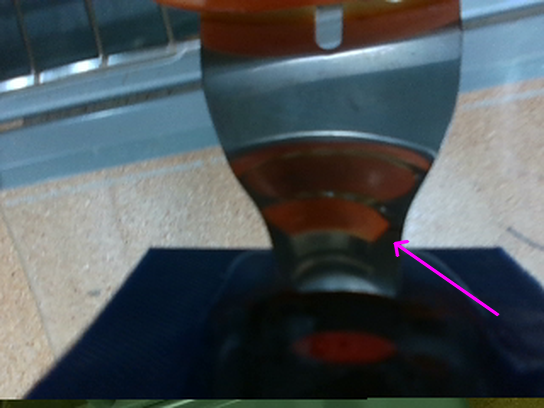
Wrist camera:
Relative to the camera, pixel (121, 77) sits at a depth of 17.8 cm.
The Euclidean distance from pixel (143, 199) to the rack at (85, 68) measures 10.3 cm.
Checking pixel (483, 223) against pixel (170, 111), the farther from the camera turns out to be pixel (483, 223).
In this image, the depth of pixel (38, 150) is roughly 19.6 cm.
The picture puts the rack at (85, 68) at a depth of 17.6 cm.
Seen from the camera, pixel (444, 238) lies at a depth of 26.5 cm.
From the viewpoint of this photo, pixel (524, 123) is 25.7 cm away.
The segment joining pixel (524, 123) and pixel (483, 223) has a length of 5.3 cm.
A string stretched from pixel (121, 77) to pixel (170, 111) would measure 2.1 cm.
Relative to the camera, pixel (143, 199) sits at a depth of 26.9 cm.
